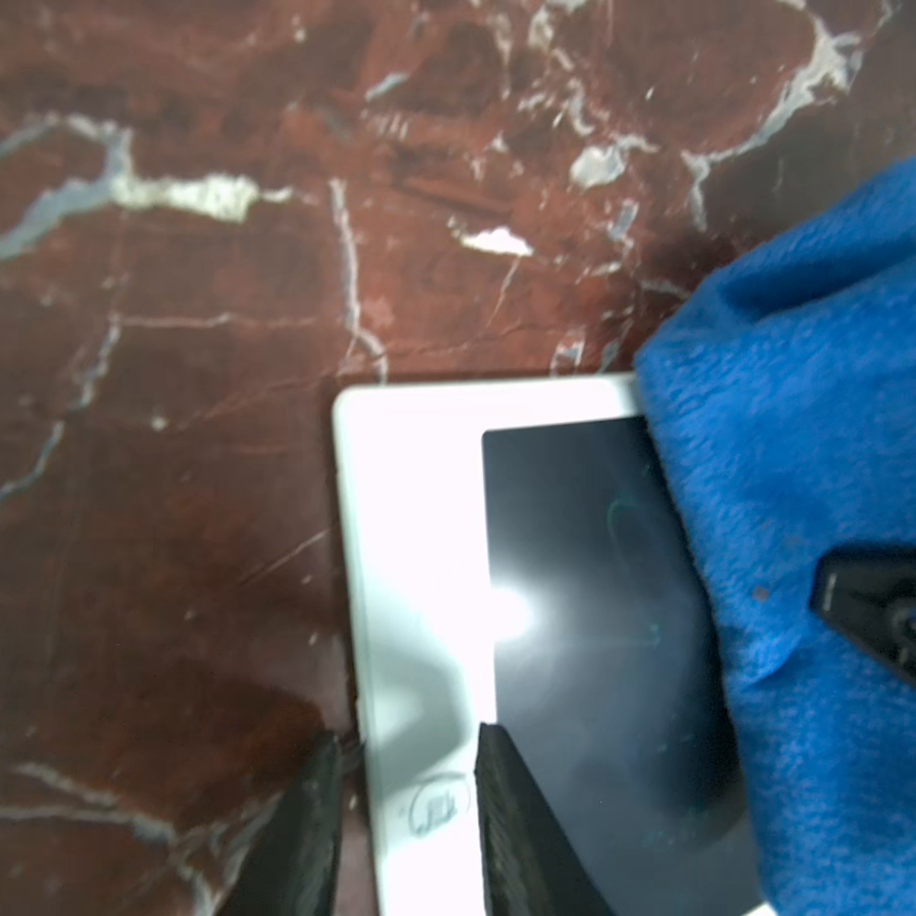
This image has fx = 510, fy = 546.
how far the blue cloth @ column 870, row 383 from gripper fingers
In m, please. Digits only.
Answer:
0.106
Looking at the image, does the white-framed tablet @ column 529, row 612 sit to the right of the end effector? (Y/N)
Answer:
Y
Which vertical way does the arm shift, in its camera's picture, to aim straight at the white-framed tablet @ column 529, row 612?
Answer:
up
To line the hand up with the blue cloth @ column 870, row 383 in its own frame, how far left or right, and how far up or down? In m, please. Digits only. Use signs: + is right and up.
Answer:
[0.085, 0.056]
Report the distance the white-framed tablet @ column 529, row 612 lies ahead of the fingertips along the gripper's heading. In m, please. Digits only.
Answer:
0.019
